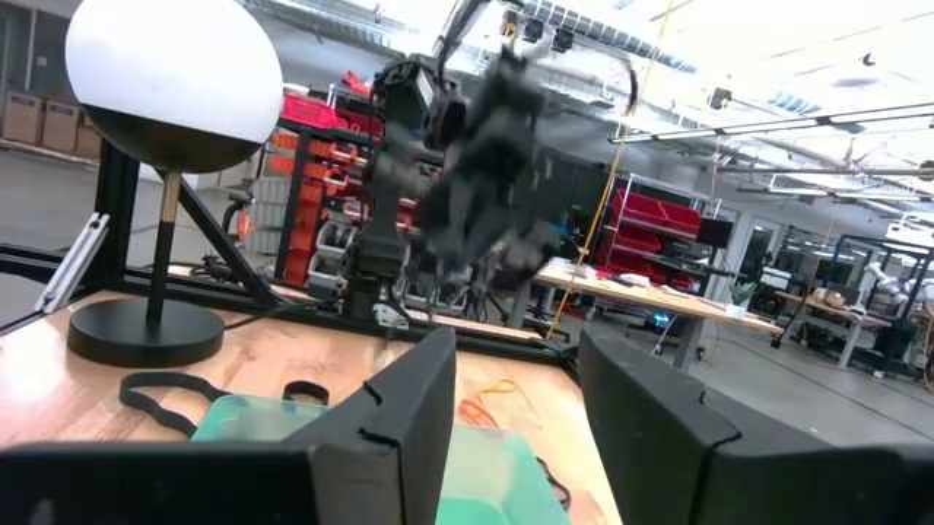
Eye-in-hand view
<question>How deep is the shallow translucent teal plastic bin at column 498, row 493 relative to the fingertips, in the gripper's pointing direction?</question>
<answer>About 229 mm.</answer>
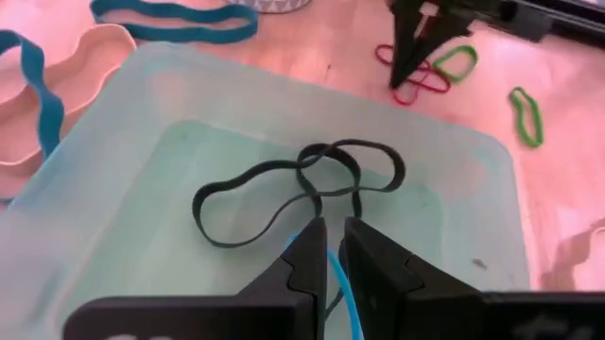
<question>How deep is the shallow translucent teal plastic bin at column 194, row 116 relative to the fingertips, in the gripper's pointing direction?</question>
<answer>About 154 mm.</answer>
